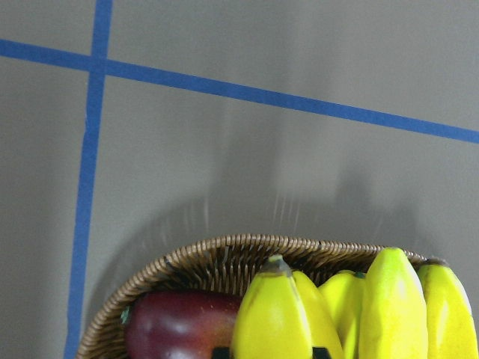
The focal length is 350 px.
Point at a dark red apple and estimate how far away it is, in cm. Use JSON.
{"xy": [172, 324], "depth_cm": 20.6}
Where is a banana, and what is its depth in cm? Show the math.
Location: (393, 328)
Endpoints: (363, 303), (425, 303)
Apparent span = 425 − 363 = 62 px
Real span ≈ 3.4 cm
Depth = focal length × real span ÷ apparent span = 350 × 3.4 ÷ 62 = 19.2 cm
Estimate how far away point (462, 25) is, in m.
0.28
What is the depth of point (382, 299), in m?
0.20
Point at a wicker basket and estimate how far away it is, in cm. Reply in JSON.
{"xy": [221, 263], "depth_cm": 25.1}
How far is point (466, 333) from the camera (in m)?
0.20
